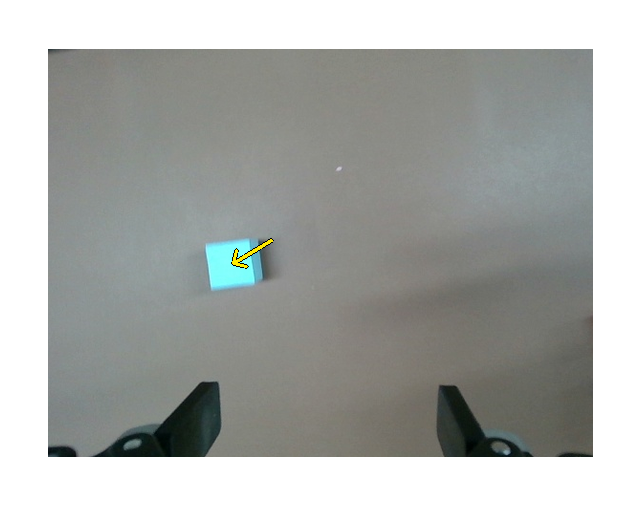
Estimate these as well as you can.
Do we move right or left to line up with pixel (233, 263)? Left
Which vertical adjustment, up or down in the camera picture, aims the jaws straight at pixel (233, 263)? Up
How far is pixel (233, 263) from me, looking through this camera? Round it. 49 cm
